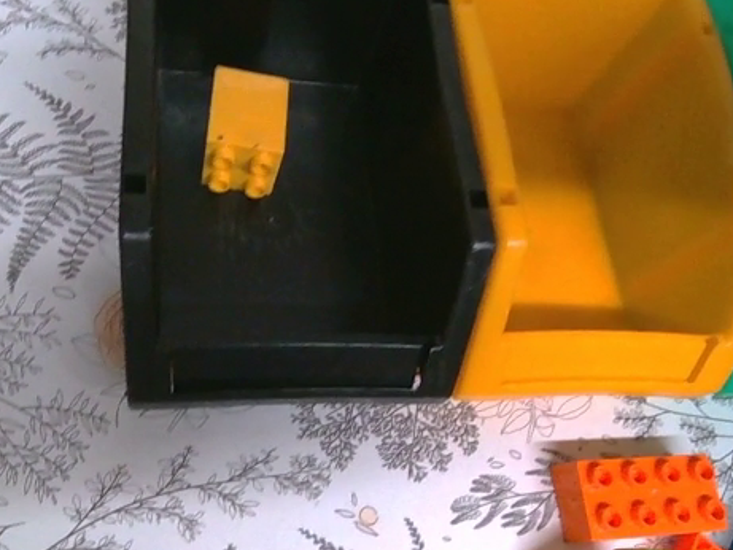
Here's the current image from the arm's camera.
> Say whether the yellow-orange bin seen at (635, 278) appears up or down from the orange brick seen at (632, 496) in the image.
up
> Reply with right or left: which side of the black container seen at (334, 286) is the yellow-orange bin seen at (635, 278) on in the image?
right
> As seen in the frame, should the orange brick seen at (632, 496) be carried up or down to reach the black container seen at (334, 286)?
up
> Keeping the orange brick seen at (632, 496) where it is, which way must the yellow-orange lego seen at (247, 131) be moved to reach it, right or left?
right
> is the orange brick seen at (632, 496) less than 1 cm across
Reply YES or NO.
NO
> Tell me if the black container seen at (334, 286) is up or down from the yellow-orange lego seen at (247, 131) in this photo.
down
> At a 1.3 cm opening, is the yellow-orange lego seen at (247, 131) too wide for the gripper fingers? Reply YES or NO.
YES
